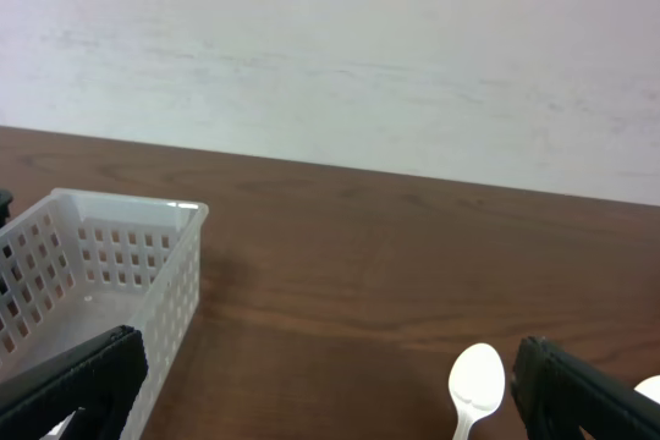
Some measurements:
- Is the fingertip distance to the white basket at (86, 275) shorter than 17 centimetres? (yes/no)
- No.
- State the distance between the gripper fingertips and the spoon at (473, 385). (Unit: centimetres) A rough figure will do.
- The fingertips are 23 centimetres from the spoon at (473, 385).
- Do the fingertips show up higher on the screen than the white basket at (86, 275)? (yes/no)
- No.
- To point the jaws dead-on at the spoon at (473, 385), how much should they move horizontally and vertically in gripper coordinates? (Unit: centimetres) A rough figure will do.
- In the gripper's own frame, pointing the fingers straight at the spoon at (473, 385) calls for a shift of 10 centimetres to the right and 15 centimetres down.
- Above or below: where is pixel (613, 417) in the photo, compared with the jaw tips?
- In the photo, pixel (613, 417) is below the jaw tips.
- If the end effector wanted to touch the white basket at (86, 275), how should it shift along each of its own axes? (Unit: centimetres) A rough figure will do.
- Measured from the fingertips in the gripper's own frame, the white basket at (86, 275) lies 21 centimetres to the left, 11 centimetres down and 21 centimetres forward.
